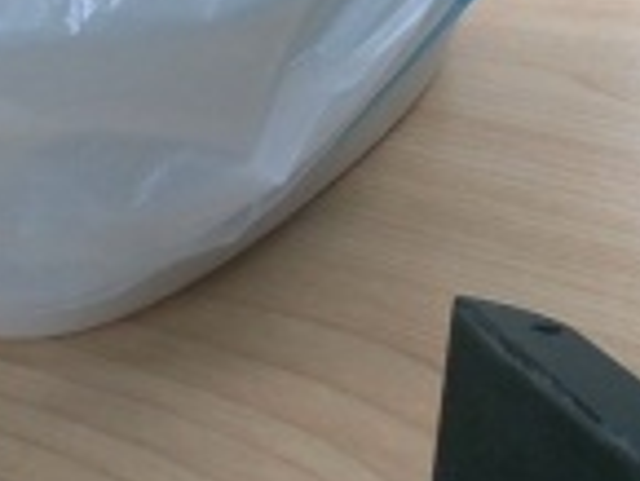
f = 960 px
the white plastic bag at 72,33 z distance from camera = 11.3 cm
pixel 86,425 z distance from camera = 18.3 cm
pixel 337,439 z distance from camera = 18.1 cm
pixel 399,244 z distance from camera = 21.7 cm
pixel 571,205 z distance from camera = 22.4 cm
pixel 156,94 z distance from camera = 12.9 cm
